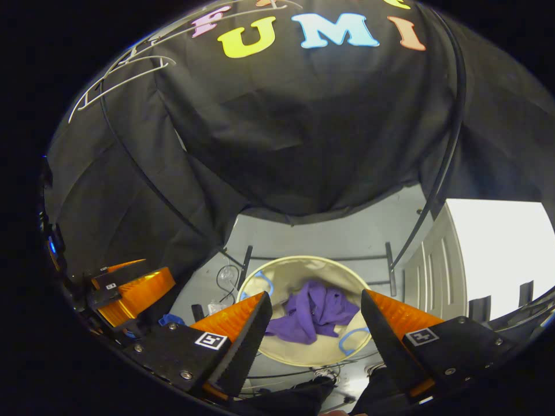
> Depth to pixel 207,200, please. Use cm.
119.8 cm
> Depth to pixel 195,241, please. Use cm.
117.4 cm
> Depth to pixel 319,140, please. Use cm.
85.4 cm
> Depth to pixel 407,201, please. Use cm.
103.5 cm
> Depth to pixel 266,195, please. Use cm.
119.5 cm
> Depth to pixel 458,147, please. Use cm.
65.8 cm
